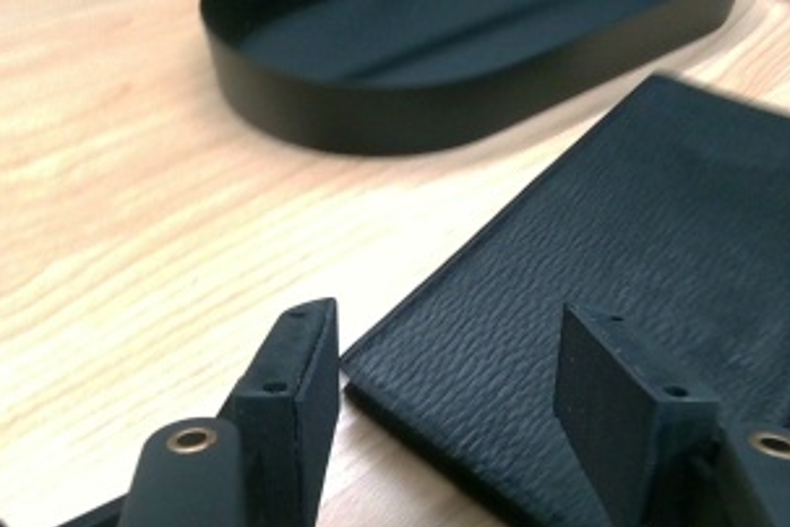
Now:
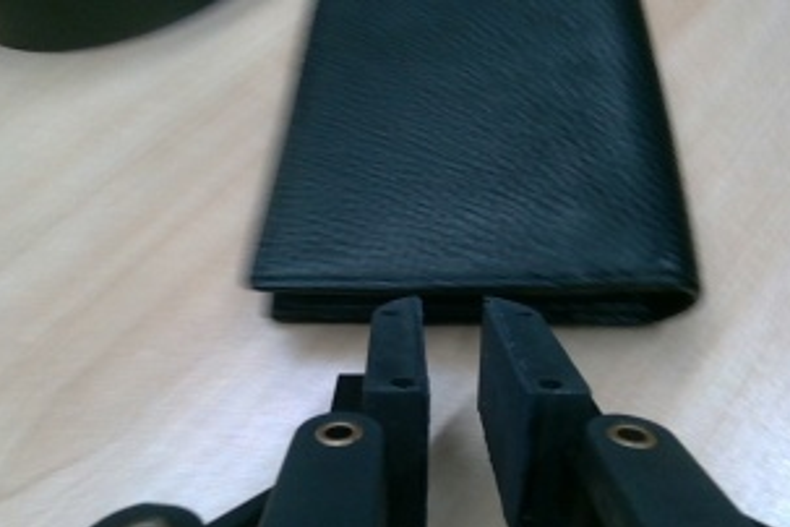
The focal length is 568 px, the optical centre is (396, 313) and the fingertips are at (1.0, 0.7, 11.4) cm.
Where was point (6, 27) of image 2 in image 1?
[272, 119]
